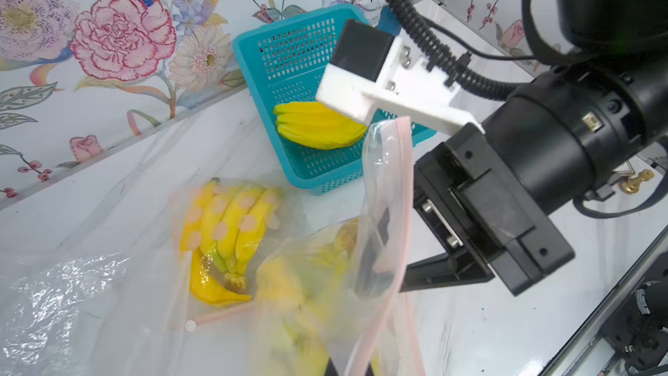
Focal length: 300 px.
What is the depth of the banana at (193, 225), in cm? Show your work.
Actual span: about 9.8 cm
Endpoints: (186, 250), (206, 184)
Apparent span = sqrt((206 - 186)^2 + (250 - 184)^2) = 69 px
Depth = focal length * actual span / apparent span = 300 * 9.8 / 69 = 42.6 cm
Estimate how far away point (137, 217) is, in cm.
51.2
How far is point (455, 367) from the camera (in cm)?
42.0
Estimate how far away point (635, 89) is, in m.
0.13
